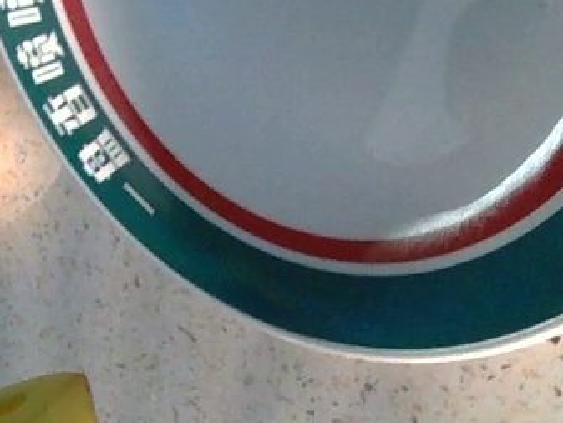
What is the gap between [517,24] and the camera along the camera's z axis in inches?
4.50

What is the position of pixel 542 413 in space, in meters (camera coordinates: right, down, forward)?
(0.063, 0.049, 0.157)

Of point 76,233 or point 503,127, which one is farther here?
point 76,233

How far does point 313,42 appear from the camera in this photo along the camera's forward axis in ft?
0.456

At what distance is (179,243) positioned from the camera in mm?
173

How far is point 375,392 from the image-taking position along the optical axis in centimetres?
18.5

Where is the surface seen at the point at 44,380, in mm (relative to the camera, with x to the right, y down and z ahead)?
(-31, 22, 91)

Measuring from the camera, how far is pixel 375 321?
0.144 m

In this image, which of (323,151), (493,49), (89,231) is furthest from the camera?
(89,231)

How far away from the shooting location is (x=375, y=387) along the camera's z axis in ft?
0.604

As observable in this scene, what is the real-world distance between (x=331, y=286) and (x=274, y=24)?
6.1 cm

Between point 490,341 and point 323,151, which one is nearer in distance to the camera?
point 490,341

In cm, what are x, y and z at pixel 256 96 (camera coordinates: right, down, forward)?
(-0.6, -2.7, 15.3)

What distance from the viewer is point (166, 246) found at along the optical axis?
17.3cm

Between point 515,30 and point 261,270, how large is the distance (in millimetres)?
83

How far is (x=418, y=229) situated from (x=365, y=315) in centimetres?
2.2

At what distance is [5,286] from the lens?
0.274m

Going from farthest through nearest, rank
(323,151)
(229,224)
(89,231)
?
(89,231) > (229,224) > (323,151)

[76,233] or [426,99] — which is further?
[76,233]

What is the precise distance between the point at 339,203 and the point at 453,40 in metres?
0.048

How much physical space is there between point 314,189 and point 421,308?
3.8 centimetres

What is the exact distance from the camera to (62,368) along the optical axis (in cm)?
27.9

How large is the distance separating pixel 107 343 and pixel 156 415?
33 millimetres
